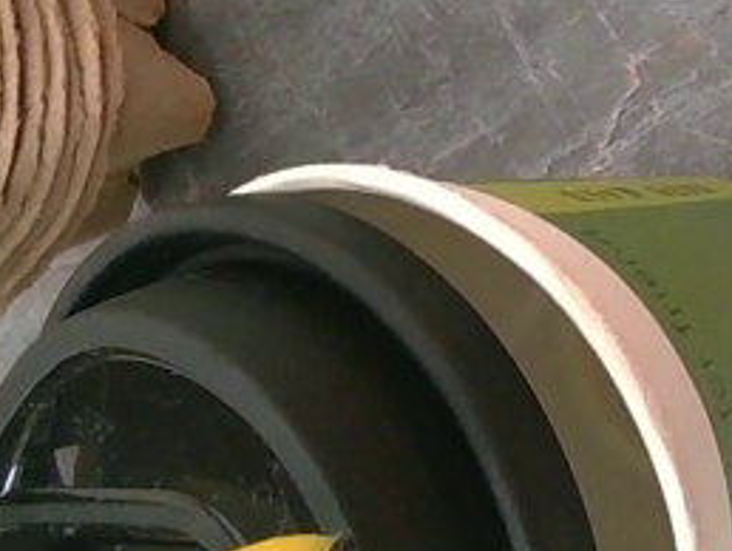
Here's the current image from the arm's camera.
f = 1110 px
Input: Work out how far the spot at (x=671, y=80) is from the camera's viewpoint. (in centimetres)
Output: about 21.5 cm
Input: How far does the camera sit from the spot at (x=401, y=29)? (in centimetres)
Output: about 25.9 cm
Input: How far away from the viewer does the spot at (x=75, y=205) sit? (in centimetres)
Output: about 25.5 cm
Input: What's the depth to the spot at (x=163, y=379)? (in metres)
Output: about 0.130 m
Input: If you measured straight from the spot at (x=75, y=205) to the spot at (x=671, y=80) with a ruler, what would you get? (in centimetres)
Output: about 13.1 cm
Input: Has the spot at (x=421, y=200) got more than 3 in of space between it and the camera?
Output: yes
